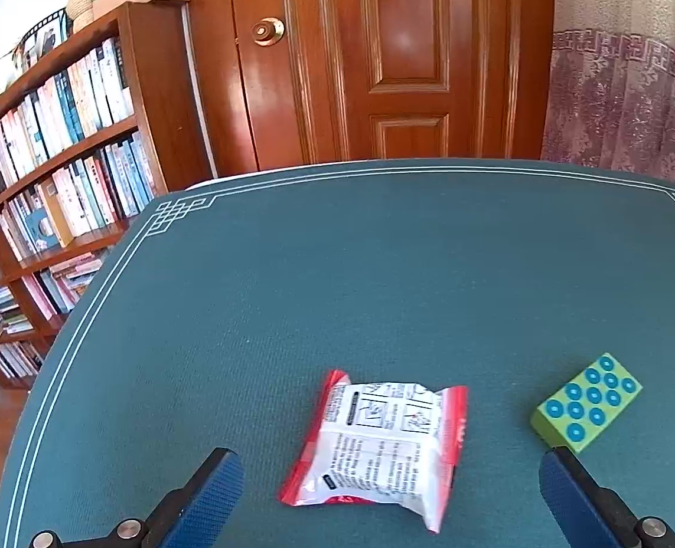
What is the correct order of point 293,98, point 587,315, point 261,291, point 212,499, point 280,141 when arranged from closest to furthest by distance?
point 212,499 → point 587,315 → point 261,291 → point 293,98 → point 280,141

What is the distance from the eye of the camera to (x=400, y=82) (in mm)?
767

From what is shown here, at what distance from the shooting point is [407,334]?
199 millimetres

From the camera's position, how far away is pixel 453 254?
0.250 m

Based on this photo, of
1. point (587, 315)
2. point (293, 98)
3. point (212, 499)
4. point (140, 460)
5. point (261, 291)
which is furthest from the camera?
point (293, 98)

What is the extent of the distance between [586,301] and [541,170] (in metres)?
0.220

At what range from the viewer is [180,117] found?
0.749m

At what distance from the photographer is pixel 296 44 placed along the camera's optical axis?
0.721m

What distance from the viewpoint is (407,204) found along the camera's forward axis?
0.312 meters

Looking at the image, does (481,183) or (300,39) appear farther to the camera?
(300,39)

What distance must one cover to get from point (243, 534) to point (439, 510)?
86mm

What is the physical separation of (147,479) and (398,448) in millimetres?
134

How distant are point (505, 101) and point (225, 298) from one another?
2.733 ft

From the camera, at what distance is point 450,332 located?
0.640 feet

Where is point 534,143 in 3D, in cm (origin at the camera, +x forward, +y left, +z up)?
(80.8, -48.8, 36.5)

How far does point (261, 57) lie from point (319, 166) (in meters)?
0.545

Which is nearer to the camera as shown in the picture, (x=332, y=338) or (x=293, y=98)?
(x=332, y=338)

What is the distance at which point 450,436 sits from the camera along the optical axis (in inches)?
5.24

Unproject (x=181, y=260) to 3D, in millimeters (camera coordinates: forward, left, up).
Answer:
(299, 137, 17)

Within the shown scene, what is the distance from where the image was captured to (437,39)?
69.5 centimetres

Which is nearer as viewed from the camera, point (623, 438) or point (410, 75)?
point (623, 438)

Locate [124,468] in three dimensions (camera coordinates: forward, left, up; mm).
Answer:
(156, 124, -97)

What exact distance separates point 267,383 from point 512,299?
155 mm
